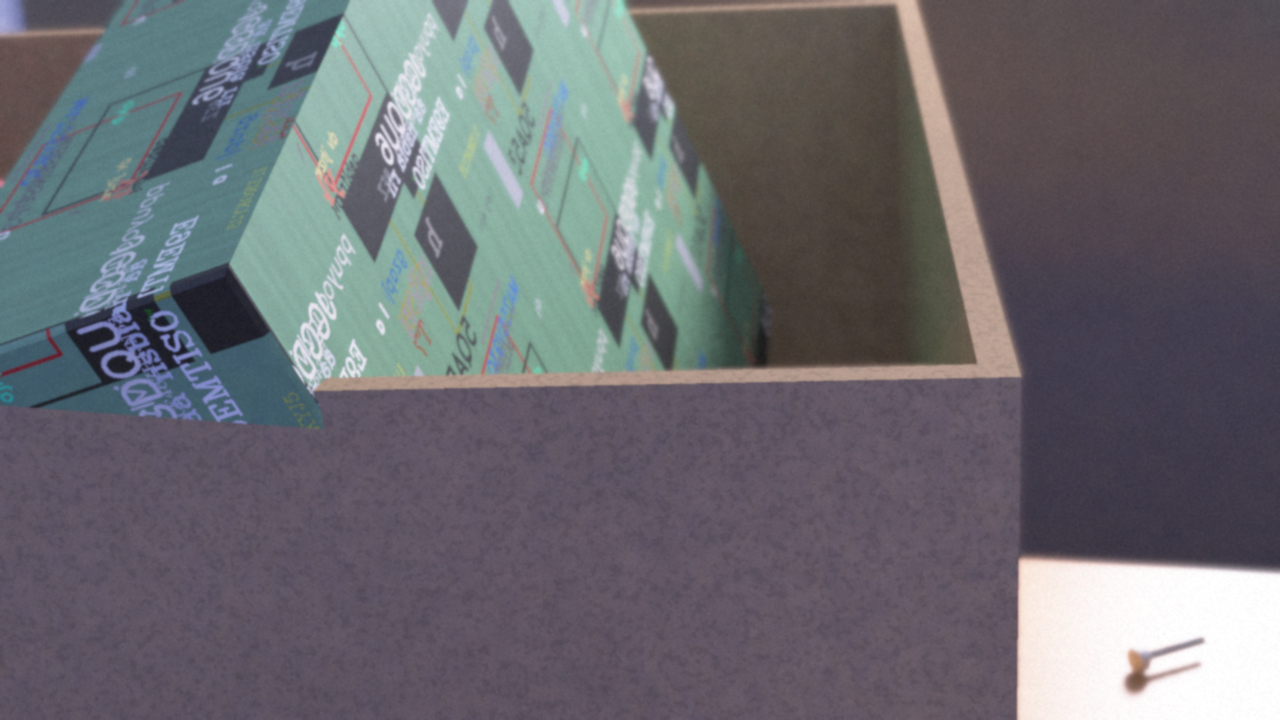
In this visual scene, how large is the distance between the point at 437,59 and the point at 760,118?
0.218m

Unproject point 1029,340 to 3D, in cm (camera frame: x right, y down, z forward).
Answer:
(16.5, -0.8, 87.1)

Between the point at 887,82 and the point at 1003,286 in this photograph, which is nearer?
the point at 887,82

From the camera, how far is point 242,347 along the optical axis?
26.4cm

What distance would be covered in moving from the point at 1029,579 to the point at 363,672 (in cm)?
35.0

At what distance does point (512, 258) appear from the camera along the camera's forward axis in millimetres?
351

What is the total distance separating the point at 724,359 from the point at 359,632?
0.188 m

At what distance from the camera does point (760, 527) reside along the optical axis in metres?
0.271

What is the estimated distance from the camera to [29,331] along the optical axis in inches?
10.57

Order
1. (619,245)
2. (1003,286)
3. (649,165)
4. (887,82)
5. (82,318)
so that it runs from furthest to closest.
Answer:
(1003,286) → (887,82) → (649,165) → (619,245) → (82,318)

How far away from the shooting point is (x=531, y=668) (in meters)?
0.280

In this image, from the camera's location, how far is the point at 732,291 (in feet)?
1.568

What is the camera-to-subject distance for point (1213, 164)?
827mm

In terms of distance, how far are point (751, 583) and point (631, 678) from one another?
22 millimetres

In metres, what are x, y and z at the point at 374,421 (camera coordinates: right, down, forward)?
(-0.035, 0.008, 0.270)

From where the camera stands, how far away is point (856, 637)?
10.81 inches

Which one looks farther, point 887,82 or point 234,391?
point 887,82
